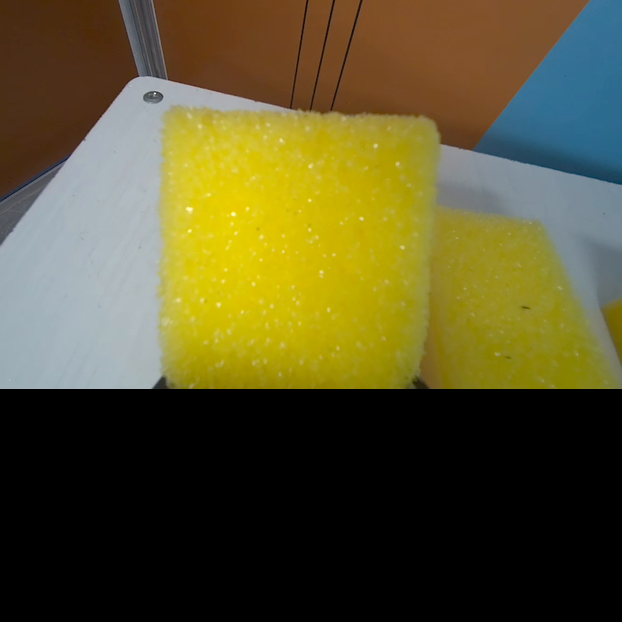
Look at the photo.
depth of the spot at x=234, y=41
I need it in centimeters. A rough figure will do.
53
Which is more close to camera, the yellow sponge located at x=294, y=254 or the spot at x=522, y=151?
yellow sponge located at x=294, y=254
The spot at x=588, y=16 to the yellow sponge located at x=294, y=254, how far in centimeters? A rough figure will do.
37
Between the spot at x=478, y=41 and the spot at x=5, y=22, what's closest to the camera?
spot at x=478, y=41
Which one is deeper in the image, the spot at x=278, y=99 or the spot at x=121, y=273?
spot at x=278, y=99
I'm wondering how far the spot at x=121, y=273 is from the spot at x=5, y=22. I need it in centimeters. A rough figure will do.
53
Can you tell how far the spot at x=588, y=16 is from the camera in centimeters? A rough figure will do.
29
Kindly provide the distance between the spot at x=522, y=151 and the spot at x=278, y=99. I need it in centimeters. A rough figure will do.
37
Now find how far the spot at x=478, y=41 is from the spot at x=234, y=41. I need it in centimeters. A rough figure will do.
37
